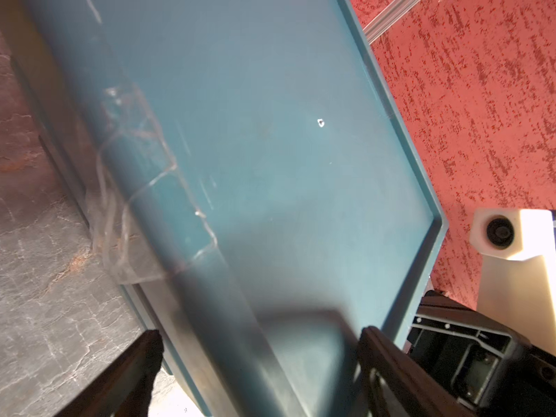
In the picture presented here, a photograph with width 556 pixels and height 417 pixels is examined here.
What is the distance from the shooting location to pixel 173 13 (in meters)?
0.075

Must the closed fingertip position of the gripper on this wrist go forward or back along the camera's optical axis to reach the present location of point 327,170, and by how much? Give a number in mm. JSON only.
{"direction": "forward", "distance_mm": 22}

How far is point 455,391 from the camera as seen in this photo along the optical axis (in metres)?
0.159

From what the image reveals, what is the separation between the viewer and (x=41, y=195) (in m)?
0.204

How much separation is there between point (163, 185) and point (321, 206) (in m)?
0.069

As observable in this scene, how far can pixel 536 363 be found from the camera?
0.151 m

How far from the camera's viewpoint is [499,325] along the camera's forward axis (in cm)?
15.9

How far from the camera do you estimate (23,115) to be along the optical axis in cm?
20.7

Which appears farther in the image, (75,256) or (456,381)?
(75,256)

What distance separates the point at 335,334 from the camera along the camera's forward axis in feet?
0.315

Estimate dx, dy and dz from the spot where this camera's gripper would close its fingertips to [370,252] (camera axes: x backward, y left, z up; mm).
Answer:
(-31, -55, 28)

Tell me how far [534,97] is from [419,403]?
732 mm

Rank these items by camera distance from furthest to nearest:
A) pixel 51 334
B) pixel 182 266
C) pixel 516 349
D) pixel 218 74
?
pixel 51 334
pixel 516 349
pixel 218 74
pixel 182 266

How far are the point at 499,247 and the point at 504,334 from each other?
0.180 feet

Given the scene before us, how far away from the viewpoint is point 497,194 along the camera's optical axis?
599mm

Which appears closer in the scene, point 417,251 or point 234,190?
point 234,190

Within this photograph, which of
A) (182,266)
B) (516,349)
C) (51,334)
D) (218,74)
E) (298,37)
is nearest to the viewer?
(182,266)

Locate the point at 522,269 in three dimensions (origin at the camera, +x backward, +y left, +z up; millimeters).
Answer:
(-168, -161, -38)

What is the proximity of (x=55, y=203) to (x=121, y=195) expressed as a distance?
23.1 centimetres

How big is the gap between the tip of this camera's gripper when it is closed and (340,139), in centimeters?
10.1

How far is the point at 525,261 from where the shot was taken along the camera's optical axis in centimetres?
16.7

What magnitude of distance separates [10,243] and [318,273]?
0.264 meters

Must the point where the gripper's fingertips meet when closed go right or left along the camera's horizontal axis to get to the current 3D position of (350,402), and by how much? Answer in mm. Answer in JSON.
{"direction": "right", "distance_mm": 35}

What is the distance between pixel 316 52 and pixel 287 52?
0.028 metres

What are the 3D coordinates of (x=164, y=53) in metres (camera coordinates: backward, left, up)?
(-0.069, 0.035, 0.045)

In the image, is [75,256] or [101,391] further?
[75,256]

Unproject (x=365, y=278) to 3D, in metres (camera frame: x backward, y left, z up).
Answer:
(-0.118, -0.042, -0.032)
